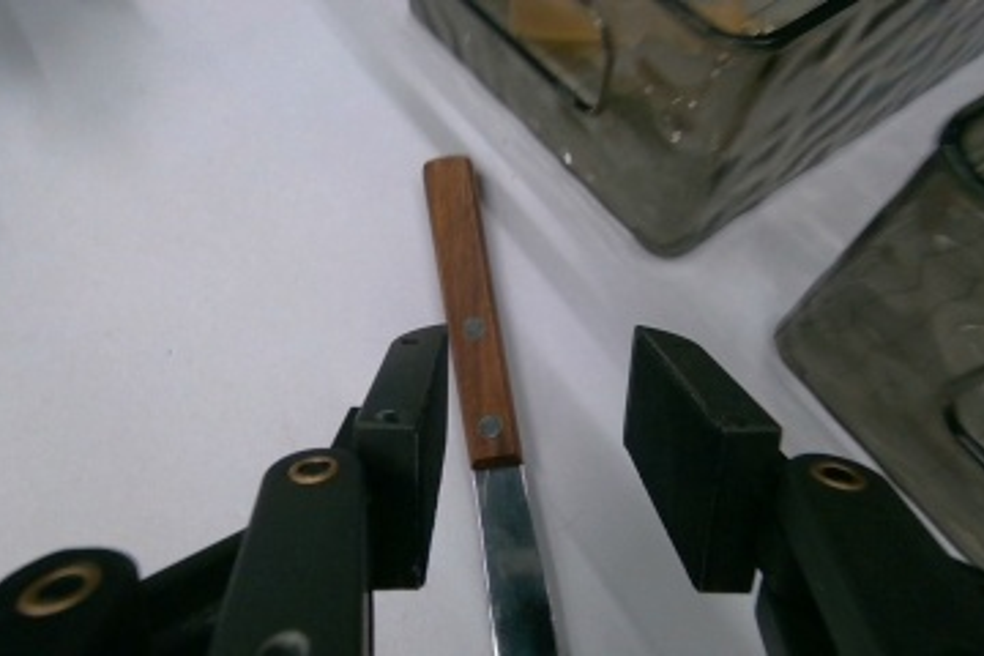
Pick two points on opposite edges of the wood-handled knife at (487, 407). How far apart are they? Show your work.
Actual span ~ 1.3 cm
Opposite edges: (461, 411), (513, 404)
Apparent span = sqrt((513 - 461)**2 + (411 - 404)**2) = 52 px
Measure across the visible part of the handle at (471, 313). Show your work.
Actual span ~ 1.4 cm
Opposite edges: (448, 317), (496, 309)
Apparent span = sqrt((496 - 448)**2 + (317 - 309)**2) = 49 px
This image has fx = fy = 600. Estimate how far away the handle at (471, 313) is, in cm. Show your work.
Depth = focal length * actual span / apparent span = 600 * 1.4 / 49 = 17.1 cm
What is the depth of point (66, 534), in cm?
15.7
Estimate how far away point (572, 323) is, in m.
0.17
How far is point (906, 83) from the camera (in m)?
0.17
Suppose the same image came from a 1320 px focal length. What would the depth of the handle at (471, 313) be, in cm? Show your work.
Depth = focal length * actual span / apparent span = 1320 * 1.4 / 49 = 37.7 cm
